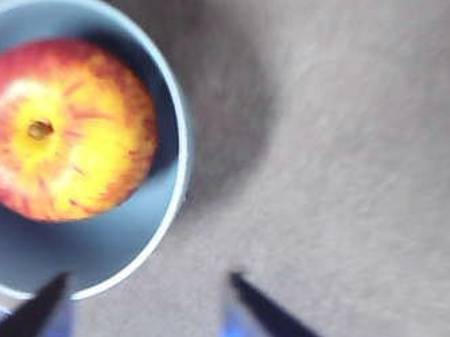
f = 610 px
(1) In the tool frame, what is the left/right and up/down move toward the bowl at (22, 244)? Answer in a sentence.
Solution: In the tool frame, pointing the fingers straight at the bowl at (22, 244) calls for a shift of 5.9 cm to the left and 5.9 cm down.
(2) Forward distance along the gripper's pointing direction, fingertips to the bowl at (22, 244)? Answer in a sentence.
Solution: To be level with the bowl at (22, 244), the gripper must still advance 12.9 cm.
